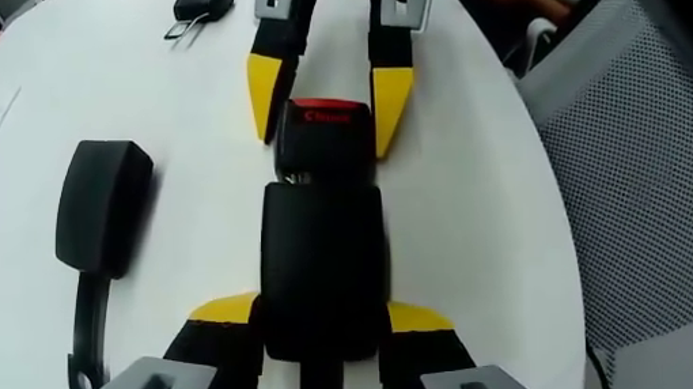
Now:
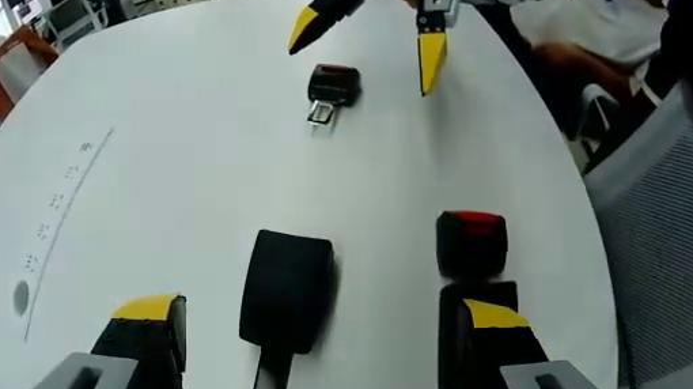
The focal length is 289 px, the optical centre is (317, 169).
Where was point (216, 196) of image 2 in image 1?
[75, 125]
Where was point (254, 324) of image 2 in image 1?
[62, 237]
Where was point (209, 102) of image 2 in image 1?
[94, 44]
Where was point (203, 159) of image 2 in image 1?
[74, 95]
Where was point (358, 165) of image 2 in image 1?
[205, 71]
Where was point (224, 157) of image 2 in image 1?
[91, 88]
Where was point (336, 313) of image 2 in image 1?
[150, 231]
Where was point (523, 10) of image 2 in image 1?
out of view
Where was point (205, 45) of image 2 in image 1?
out of view
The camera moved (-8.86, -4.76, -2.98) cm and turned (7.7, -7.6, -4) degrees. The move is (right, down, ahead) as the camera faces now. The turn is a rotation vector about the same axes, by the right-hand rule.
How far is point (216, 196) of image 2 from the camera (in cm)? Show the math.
In image 1: (75, 125)
Lens distortion: too large to triangulate
Depth by eye: about 23.6 cm
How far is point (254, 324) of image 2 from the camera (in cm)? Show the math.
In image 1: (62, 237)
Lens distortion: too large to triangulate
Depth by eye: about 14.9 cm
